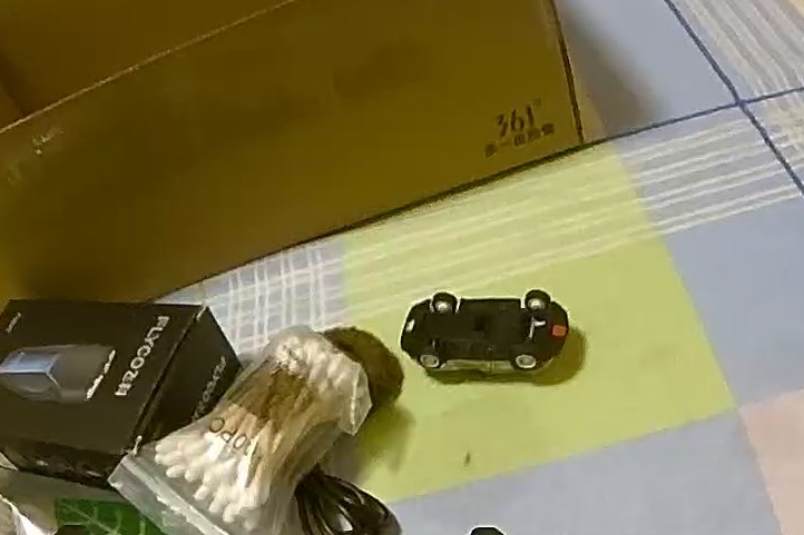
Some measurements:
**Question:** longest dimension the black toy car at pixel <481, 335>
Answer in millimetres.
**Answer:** 66 millimetres.

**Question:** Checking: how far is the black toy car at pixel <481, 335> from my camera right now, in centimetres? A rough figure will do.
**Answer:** 32 centimetres.

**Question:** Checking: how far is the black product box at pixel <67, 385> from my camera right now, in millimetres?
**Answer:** 355 millimetres.

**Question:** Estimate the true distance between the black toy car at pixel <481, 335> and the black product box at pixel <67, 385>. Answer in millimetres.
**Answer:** 176 millimetres.

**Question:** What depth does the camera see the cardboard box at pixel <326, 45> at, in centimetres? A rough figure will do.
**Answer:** 34 centimetres.

